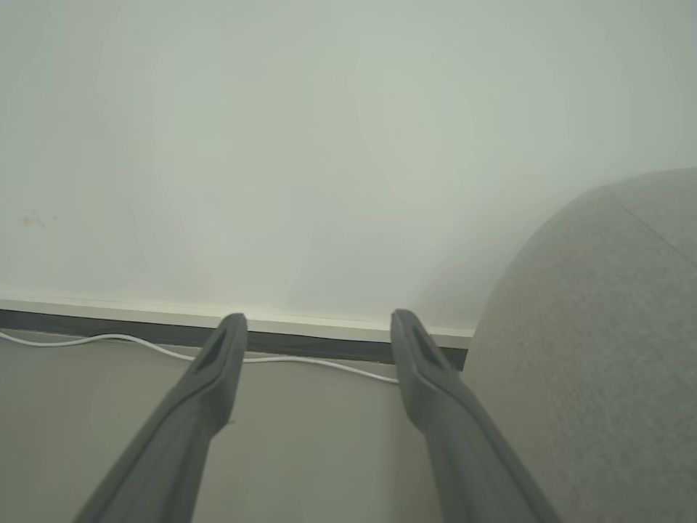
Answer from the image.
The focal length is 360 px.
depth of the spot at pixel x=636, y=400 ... 148 mm
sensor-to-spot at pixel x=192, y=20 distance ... 331 mm
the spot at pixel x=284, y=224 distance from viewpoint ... 442 mm
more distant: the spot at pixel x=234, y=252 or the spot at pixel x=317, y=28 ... the spot at pixel x=234, y=252
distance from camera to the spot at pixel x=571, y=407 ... 182 mm
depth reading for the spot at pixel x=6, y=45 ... 342 mm
